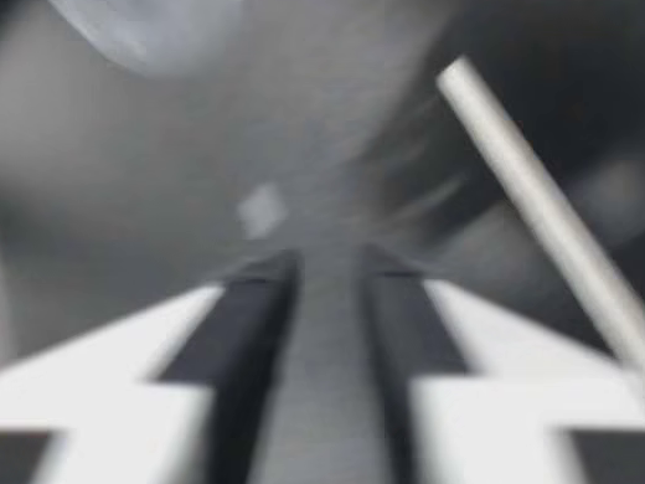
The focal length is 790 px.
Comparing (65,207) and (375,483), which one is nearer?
(375,483)

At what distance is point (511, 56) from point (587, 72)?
0.105ft

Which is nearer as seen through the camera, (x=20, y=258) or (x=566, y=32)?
(x=566, y=32)

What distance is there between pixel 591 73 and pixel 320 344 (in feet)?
0.468

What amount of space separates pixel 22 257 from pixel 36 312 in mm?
45

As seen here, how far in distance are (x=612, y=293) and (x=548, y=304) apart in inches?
0.83

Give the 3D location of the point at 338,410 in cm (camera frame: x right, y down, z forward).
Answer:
(0.6, 6.5, 30.3)

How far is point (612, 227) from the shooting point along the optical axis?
0.836 feet

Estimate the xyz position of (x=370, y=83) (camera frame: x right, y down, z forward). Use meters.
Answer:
(0.020, -0.067, 0.341)

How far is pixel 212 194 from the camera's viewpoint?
0.387 m

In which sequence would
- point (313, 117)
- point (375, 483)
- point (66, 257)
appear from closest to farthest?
point (375, 483) < point (313, 117) < point (66, 257)

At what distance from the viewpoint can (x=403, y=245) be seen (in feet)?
1.002

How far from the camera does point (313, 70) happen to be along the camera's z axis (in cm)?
36.6

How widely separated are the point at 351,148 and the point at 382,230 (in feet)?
0.142

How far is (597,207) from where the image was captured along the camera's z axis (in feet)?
0.854

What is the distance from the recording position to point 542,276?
0.265 metres

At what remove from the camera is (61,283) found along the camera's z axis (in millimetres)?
453

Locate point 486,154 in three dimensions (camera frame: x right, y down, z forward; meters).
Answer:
(0.060, -0.032, 0.293)

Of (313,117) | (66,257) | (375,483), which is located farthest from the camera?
(66,257)

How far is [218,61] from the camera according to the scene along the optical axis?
1.353 feet

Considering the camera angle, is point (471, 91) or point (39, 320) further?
point (39, 320)

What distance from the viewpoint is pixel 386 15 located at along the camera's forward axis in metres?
0.346

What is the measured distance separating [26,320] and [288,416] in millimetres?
222
